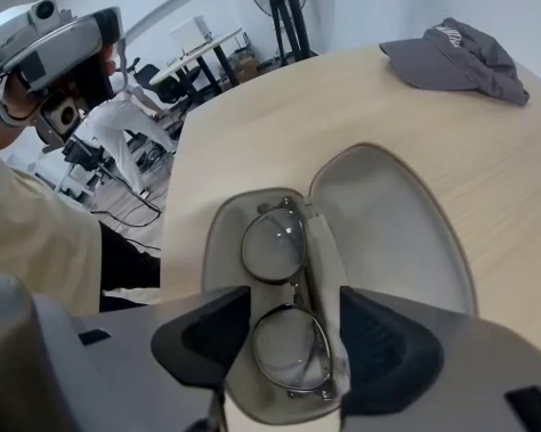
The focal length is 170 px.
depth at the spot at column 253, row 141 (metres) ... 0.245
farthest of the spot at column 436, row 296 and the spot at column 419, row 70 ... spot at column 419, row 70
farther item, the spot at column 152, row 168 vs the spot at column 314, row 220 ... spot at column 152, row 168
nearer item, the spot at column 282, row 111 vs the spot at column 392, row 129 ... spot at column 392, row 129
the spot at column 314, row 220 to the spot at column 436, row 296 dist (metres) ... 0.120
